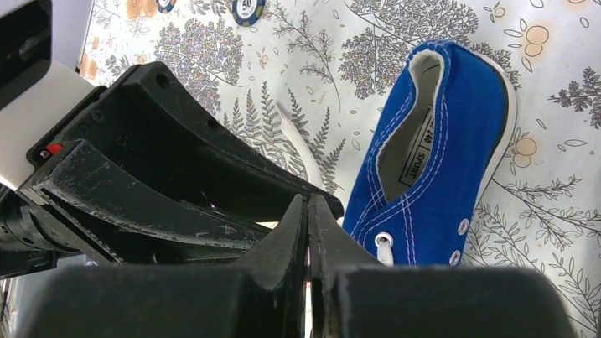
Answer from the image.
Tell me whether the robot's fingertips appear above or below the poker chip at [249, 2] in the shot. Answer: The robot's fingertips appear below the poker chip at [249, 2] in the shot.
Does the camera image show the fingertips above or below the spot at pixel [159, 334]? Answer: In the camera image, the fingertips are above the spot at pixel [159, 334].
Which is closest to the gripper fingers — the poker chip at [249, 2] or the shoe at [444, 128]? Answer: The shoe is nearer.
